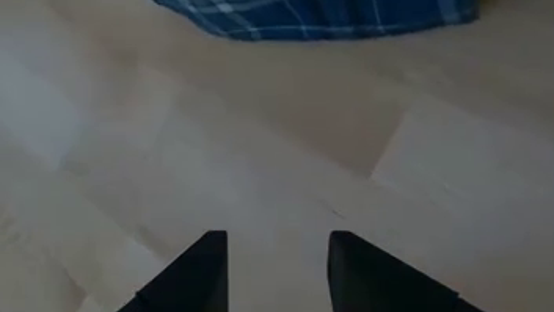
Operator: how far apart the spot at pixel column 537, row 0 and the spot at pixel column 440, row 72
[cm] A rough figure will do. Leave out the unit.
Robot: 4
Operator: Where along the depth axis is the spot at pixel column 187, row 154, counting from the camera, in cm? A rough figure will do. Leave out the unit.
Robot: 27
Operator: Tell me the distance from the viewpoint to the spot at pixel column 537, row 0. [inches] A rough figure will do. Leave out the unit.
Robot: 8
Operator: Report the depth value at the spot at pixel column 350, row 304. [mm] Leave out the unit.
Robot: 91
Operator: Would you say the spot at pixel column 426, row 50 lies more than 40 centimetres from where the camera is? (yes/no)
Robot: no
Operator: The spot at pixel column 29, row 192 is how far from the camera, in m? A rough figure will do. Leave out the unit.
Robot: 0.32
